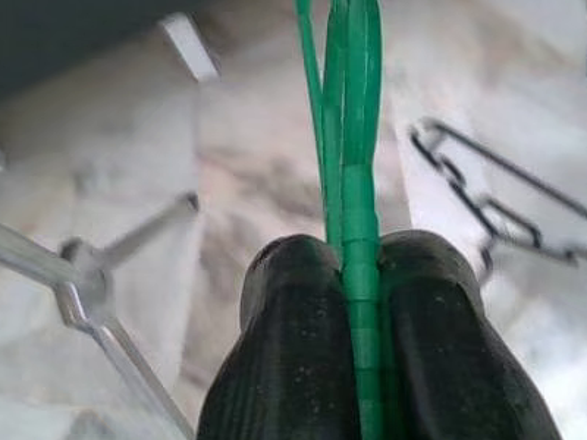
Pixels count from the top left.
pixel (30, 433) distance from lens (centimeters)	83
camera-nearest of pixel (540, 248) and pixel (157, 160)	pixel (540, 248)
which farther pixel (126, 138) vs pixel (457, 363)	pixel (126, 138)
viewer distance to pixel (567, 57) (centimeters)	84
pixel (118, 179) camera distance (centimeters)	94
